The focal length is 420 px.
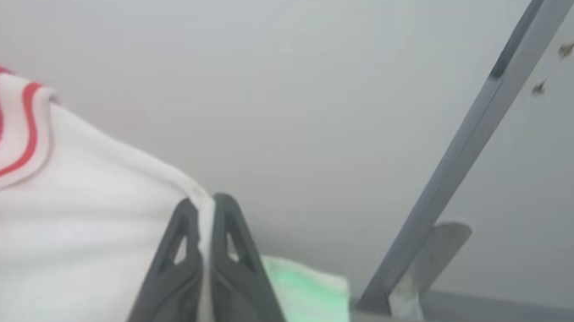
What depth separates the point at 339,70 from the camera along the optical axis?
1.019 ft

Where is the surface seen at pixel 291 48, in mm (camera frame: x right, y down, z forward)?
(3, -78, 294)

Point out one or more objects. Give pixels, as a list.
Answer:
- grey metal bar (521, 61)

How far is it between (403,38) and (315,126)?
9.5 centimetres

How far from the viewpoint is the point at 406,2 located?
0.910 feet

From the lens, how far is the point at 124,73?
296 mm

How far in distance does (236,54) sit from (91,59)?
0.108 m

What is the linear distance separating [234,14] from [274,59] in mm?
45

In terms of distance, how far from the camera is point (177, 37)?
0.279m

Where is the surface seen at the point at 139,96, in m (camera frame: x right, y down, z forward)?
(-0.115, -0.050, 0.312)

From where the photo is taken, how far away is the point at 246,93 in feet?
1.048

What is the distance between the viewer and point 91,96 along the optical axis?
308 mm

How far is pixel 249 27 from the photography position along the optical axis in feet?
0.917

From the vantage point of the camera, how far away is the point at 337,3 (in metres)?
0.273

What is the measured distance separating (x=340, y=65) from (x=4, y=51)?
9.71 inches
